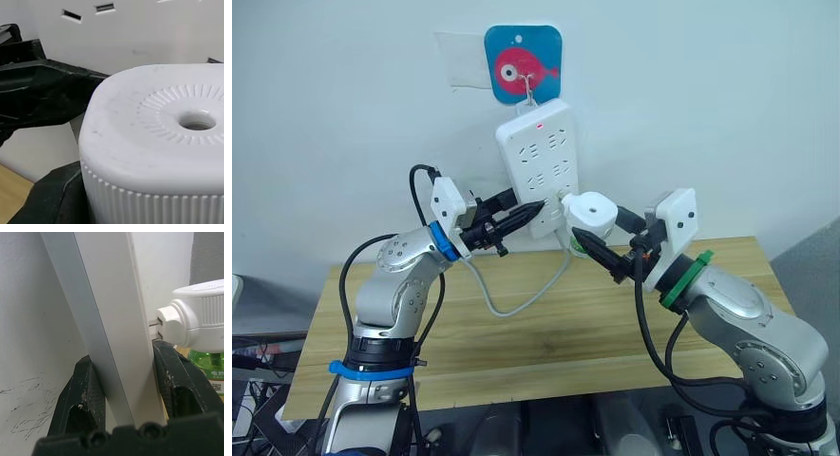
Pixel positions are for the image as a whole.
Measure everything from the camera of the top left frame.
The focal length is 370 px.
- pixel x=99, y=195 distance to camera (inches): 3.1
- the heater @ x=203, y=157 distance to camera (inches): 2.8
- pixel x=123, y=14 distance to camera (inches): 5.6
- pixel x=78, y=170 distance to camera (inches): 3.6
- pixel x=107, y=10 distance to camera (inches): 5.7
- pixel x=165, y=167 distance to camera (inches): 2.8
